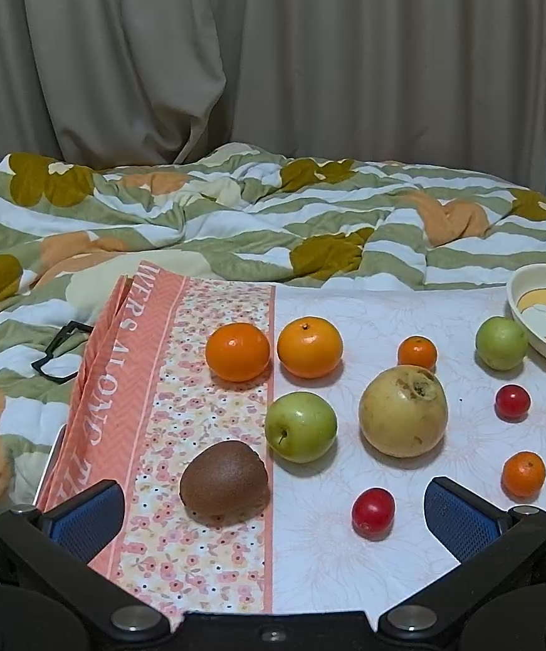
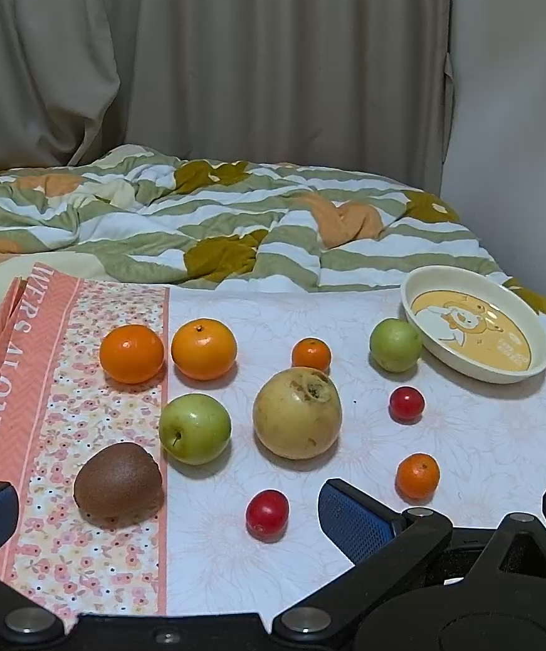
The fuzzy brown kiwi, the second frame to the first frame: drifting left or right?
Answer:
right
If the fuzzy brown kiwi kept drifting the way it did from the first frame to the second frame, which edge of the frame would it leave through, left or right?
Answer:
left
